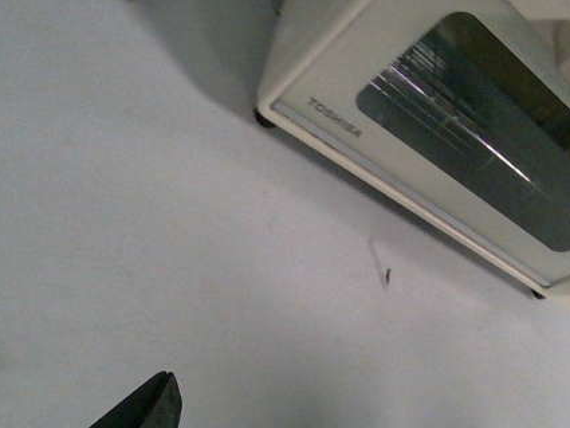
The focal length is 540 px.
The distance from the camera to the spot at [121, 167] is 30 cm.
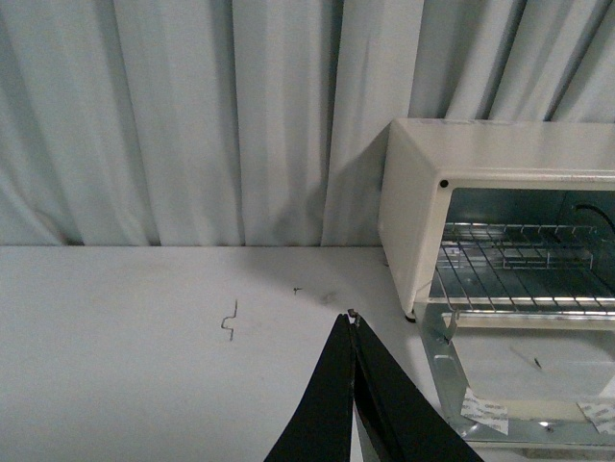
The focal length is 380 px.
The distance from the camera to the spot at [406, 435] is 6 cm.
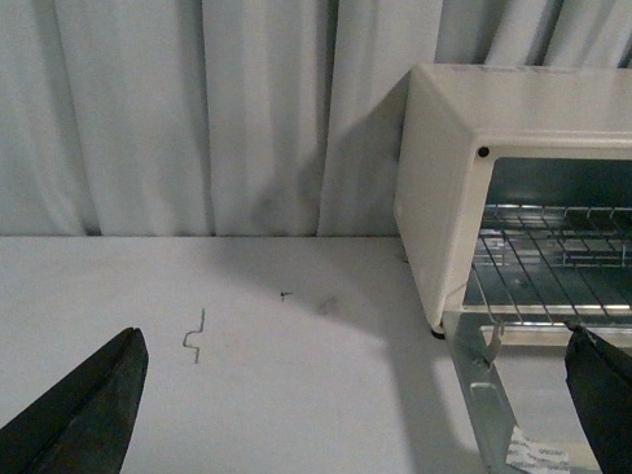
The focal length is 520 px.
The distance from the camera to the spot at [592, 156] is 36 cm.
